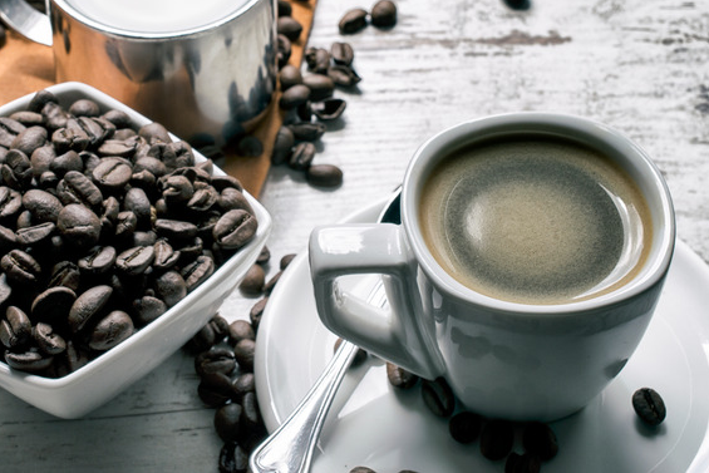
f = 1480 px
Find the distance between the cup of coffee @ (511,264) and the camera. Measure in metres. Leave out the unit.
0.345
How much distance separates the camera from the white square bowl? Measure in metres. Leave out the unit.
0.363
Tell me the distance from the viewpoint to the pile of coffee beans @ (65,233). Measure in metres. Leave out the unit.
0.376
Work out how far the ceramic cup rim @ (552,129) is from the camera's viewpoint. Measure in metres. Leave out the unit.
0.362
From where the camera is, is the spot at pixel (170,112) the more distant one compared to the spot at pixel (479,246)? Yes or no?
Yes.
Estimate depth: the spot at pixel (29,311). Measure in metres. Leave out the unit.
0.373
the depth at the spot at pixel (682,154)? Measure in metres. Leave out the unit.
0.475
